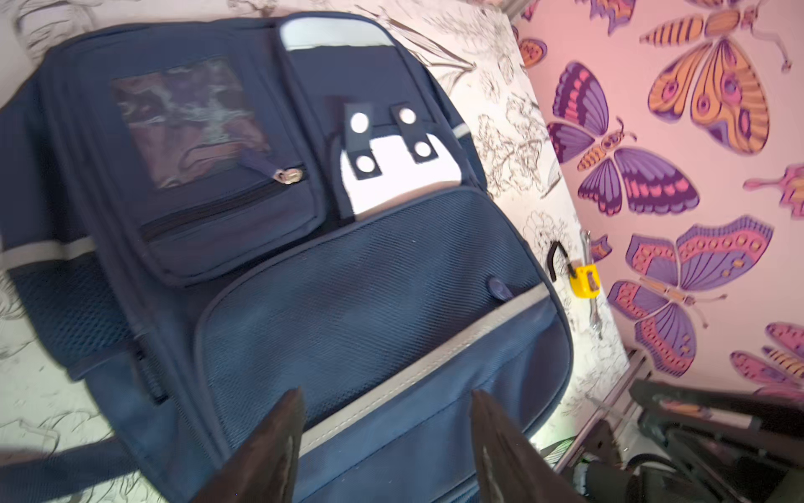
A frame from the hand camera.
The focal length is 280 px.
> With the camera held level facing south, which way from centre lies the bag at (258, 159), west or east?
east
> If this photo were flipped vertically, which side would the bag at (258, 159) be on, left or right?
left
